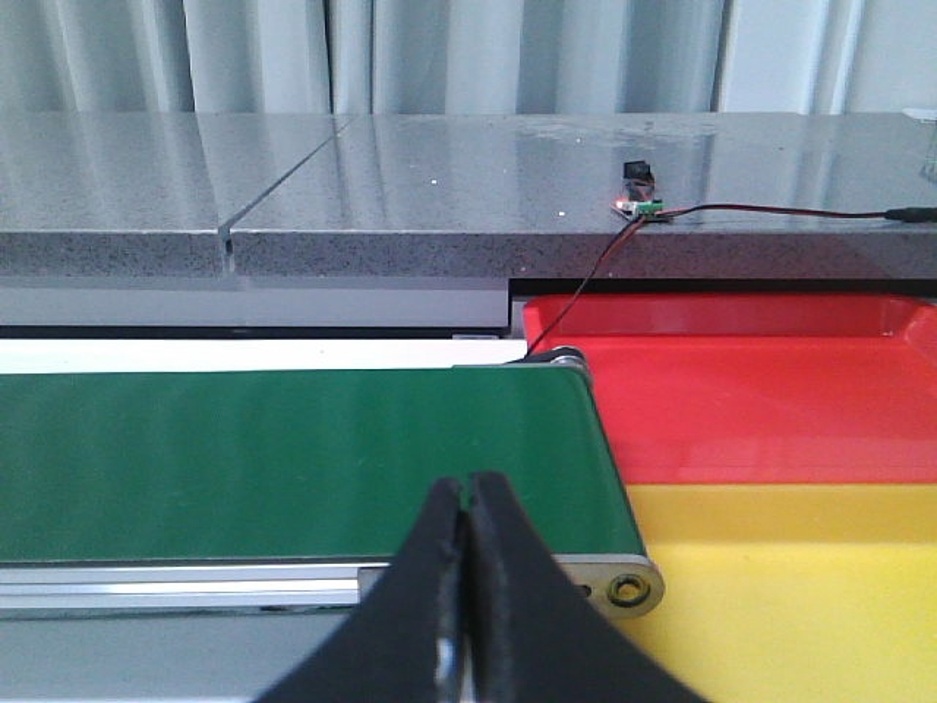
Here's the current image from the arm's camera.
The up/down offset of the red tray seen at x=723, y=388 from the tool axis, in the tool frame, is 5.8 inches down.
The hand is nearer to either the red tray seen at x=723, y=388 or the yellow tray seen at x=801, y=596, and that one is the yellow tray.
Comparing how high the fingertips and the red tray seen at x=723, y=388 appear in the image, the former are lower.
